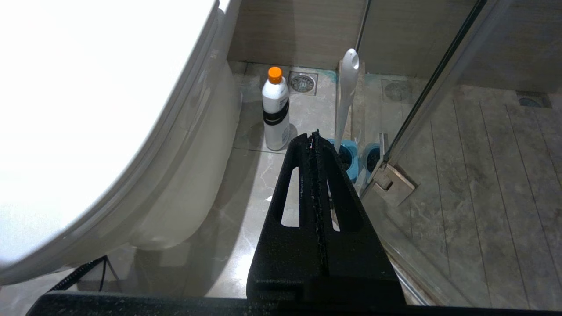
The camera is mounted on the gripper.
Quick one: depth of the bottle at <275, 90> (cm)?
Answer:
64.3 centimetres
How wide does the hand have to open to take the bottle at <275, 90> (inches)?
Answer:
2.6 inches
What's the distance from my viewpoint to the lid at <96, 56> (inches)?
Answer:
15.6 inches
